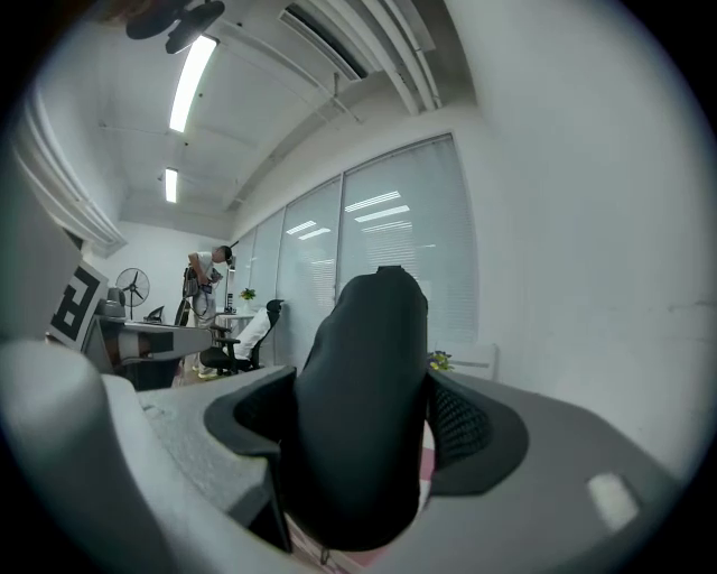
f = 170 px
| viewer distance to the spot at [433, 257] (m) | 1.05 |
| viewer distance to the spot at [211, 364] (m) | 1.17 |
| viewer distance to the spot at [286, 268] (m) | 2.03 |
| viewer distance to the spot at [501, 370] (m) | 0.73 |
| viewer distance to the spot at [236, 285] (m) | 3.23 |
